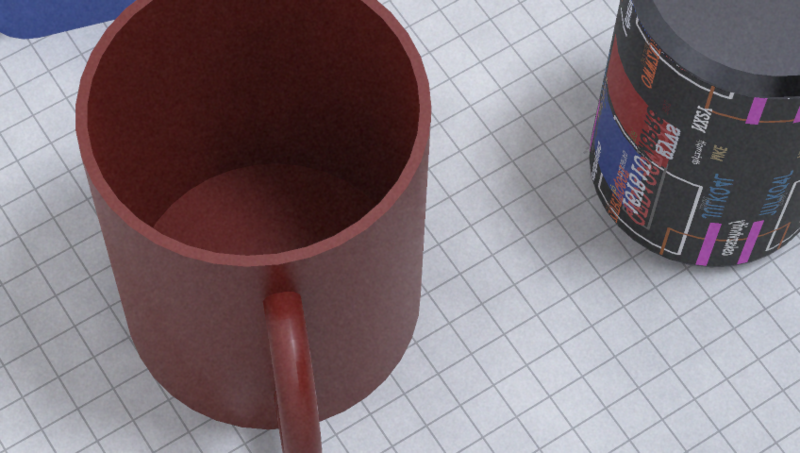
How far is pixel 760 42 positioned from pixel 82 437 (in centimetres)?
22.8

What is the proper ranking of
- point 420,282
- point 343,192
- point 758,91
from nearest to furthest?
1. point 758,91
2. point 420,282
3. point 343,192

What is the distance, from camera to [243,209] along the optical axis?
593mm

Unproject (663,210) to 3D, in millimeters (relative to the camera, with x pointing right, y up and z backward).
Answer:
(78, 5, -564)

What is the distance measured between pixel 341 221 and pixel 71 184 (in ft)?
0.285

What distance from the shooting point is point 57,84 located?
0.617m

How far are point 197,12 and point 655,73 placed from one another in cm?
12.5

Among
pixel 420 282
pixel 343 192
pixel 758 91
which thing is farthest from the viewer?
pixel 343 192

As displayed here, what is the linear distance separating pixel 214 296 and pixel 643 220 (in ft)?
0.505

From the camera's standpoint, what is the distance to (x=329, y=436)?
22.18 inches

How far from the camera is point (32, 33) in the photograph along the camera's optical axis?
62.2 cm

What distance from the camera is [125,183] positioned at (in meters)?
0.547

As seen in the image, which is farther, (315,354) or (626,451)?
(626,451)

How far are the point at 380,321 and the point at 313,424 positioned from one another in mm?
58

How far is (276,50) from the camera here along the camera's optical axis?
0.540 m

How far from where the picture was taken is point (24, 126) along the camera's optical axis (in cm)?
61.0

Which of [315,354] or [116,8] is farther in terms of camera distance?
[116,8]

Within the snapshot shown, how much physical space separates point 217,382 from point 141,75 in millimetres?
89

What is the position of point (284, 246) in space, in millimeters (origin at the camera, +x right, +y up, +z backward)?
(-36, -6, -587)

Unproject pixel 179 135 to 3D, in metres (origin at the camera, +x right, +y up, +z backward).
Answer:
(-0.066, 0.027, -0.565)

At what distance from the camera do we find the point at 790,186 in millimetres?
545

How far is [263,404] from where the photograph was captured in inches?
21.49
